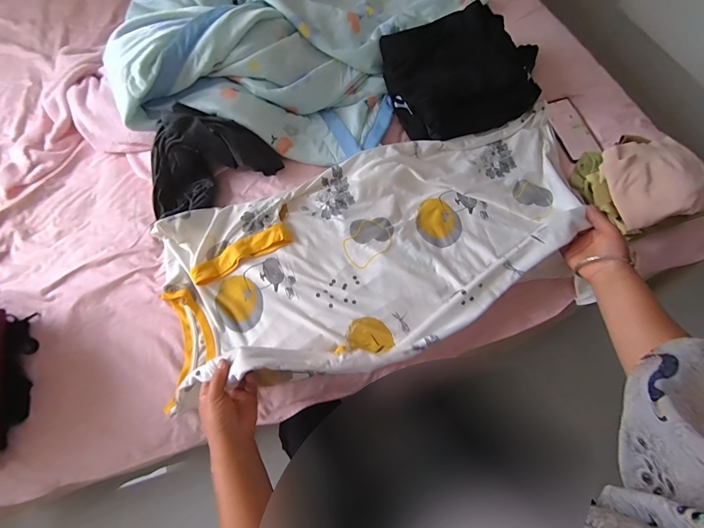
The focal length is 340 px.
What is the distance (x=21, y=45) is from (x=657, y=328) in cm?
153.9

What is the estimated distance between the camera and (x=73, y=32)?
954mm

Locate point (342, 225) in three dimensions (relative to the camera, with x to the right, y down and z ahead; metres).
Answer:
(-0.019, -0.077, 0.678)

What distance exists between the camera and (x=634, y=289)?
453mm

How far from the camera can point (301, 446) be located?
1.916 ft

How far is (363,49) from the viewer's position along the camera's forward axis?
77.0cm

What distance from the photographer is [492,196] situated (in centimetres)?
69.0

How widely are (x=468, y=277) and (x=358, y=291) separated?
20.1 centimetres

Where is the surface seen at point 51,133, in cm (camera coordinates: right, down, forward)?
(-66.4, -28.8, 75.0)

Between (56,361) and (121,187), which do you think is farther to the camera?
(121,187)

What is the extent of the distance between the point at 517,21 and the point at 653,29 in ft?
1.947

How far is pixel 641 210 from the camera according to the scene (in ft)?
2.005

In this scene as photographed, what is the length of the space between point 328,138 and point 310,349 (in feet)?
1.508

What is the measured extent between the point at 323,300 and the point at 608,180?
1.877 ft

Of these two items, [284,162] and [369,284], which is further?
[284,162]

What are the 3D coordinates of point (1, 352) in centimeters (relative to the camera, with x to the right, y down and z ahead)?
(-59.9, 15.1, 58.1)

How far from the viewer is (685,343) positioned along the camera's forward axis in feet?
1.246

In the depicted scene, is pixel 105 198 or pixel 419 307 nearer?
pixel 419 307

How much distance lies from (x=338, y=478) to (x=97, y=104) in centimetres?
86.5

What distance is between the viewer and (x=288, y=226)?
67.4cm

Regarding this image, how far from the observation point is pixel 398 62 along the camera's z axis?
768 mm
